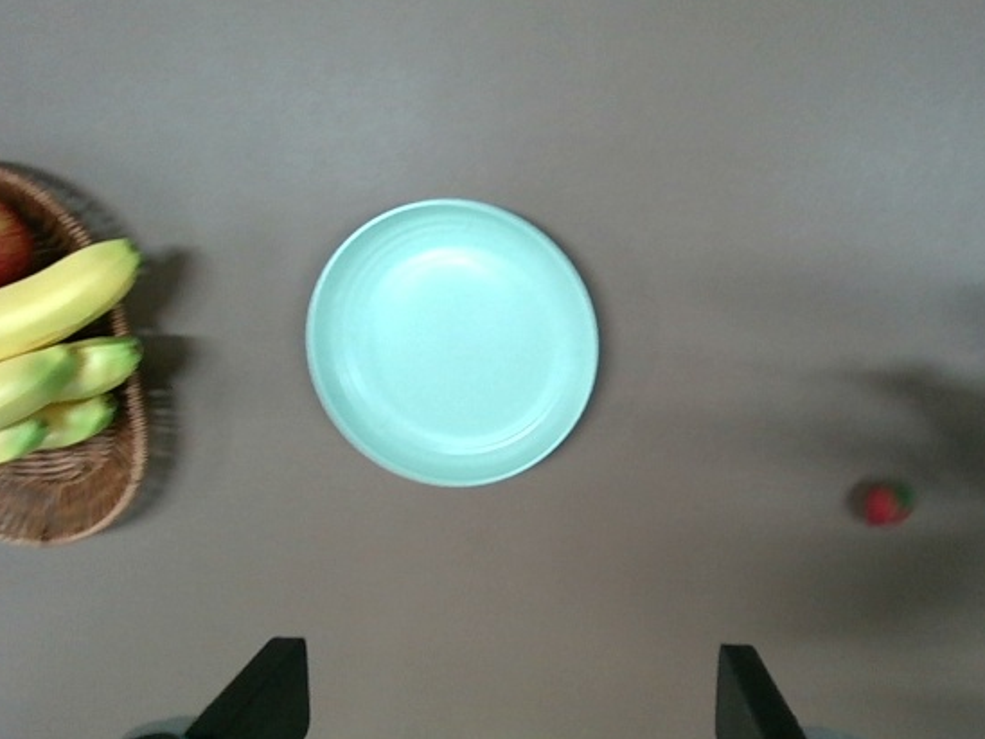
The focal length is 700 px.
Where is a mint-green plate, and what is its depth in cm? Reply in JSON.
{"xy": [453, 338], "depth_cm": 49.4}
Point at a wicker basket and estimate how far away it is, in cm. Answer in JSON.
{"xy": [54, 497], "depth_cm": 53.7}
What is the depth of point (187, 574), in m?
0.567
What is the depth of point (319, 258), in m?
0.485
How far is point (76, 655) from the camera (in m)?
0.598
